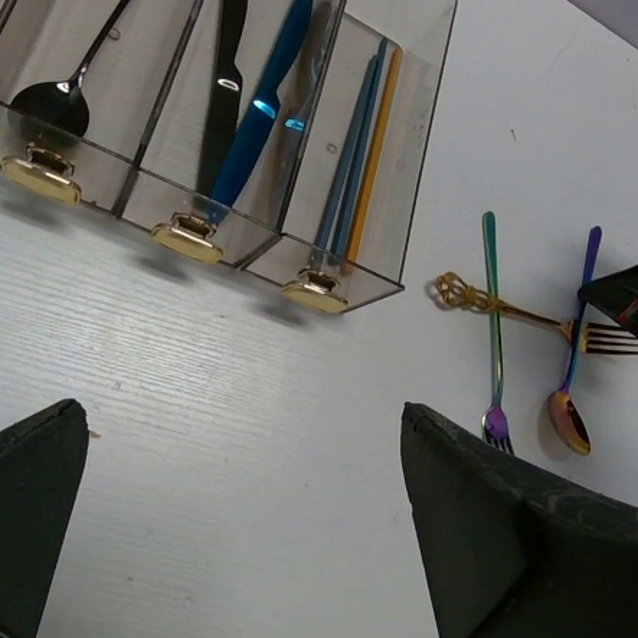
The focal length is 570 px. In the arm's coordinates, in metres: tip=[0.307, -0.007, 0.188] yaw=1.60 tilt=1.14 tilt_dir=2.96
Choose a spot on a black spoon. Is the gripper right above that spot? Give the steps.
Black spoon: at (58, 94)
Spot straight below the gripper: (119, 444)
Gap right in the image ≈ -0.047 m
Gap up in the image ≈ 0.189 m
Image right, in the arm's axes = (cos(yaw), sin(yaw)) = (cos(1.60), sin(1.60)) = (-0.029, 1.000)
Image up, in the arm's axes = (-sin(yaw), cos(yaw)) = (-1.000, -0.029)
Move = gap right × image right + gap up × image up = -0.047 × (-0.029, 1.000) + 0.189 × (-1.000, -0.029) = (-0.188, -0.052) m
New position = tip + move = (0.307, -0.007) + (-0.188, -0.052) = (0.119, -0.059) m
Length of the move = √((-0.188)² + (-0.052)²) = 0.195 m
Lined up (within 0.02 m)? 0.195 ≥ 0.02, so no
